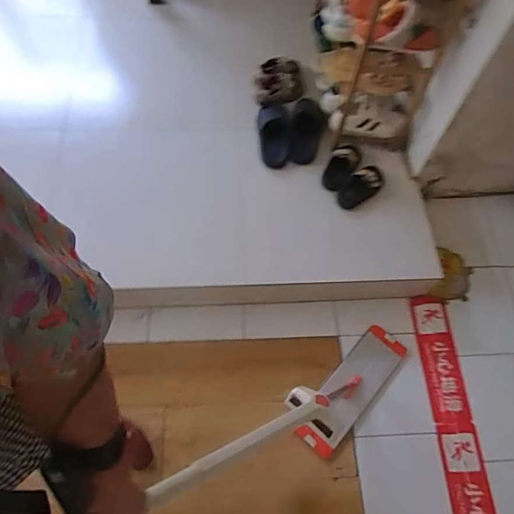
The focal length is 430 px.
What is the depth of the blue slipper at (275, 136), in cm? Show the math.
Opposite edges: (274, 103), (273, 169)
Physical span parallel to the image plane ≈ 23.1 cm
Span in the image = √((274 - 273)² + (169 - 103)²) = 66 px
Distance from the camera = focal length × physical span / span in the image = 430 × 23.1 / 66 = 150.5 cm
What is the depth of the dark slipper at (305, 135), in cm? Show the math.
Opposite edges: (309, 98), (305, 165)
Physical span parallel to the image plane ≈ 23.6 cm
Span in the image = √((309 - 305)² + (165 - 98)²) = 67 px
Distance from the camera = focal length × physical span / span in the image = 430 × 23.6 / 67 = 151.5 cm
